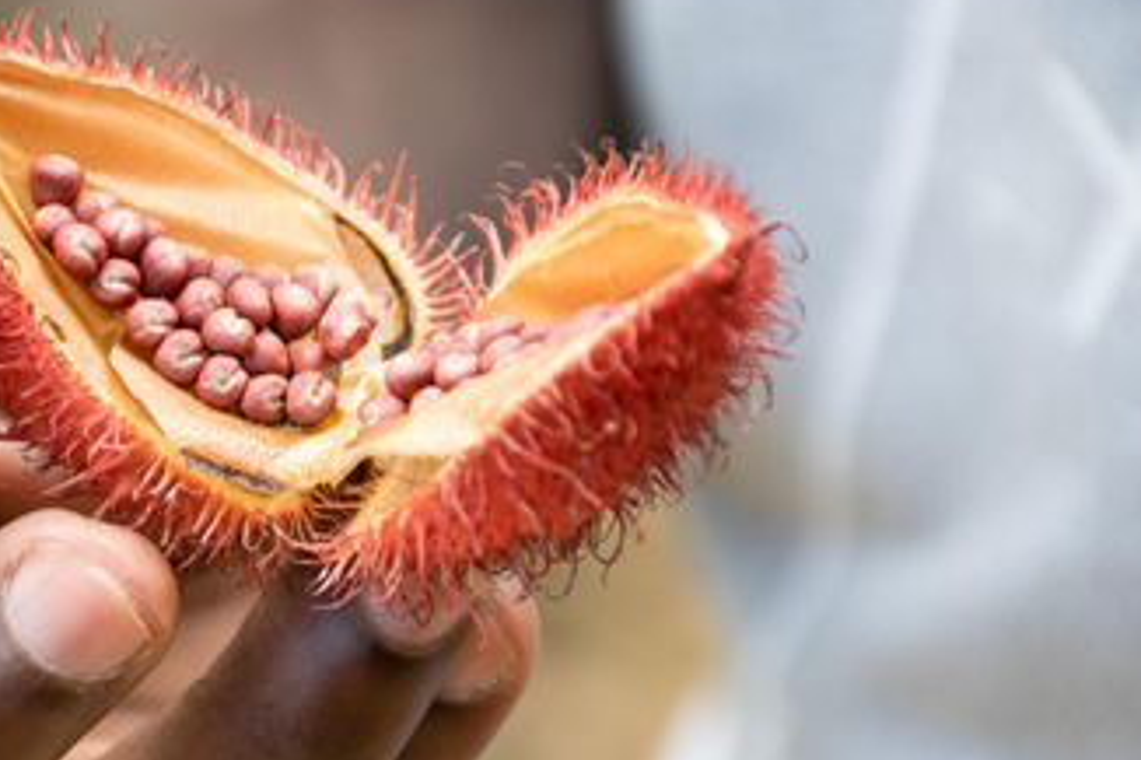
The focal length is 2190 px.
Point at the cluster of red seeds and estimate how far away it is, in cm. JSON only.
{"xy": [204, 306], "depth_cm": 20.6}
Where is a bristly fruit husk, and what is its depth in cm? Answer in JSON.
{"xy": [365, 358], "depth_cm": 20.9}
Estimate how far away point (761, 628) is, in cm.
26.6
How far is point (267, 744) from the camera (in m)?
0.18
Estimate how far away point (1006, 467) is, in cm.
22.6
